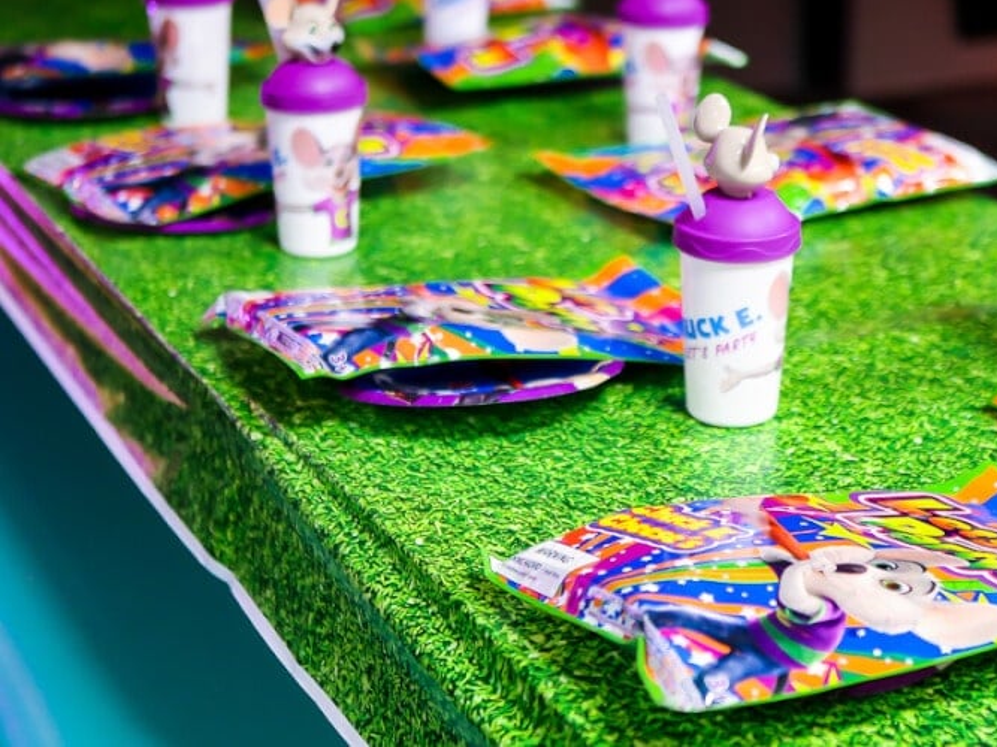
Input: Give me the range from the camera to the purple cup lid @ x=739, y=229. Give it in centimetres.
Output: 181.2 centimetres from the camera.
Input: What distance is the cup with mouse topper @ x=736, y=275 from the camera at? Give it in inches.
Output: 71.7 inches from the camera.
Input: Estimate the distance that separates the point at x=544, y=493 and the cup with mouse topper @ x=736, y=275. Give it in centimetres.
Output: They're about 21.0 centimetres apart.
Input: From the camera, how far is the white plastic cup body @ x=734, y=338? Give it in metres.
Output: Maybe 1.852 metres.
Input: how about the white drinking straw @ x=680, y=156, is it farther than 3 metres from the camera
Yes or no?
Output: No
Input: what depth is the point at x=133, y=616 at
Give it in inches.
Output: 80.4 inches or so.
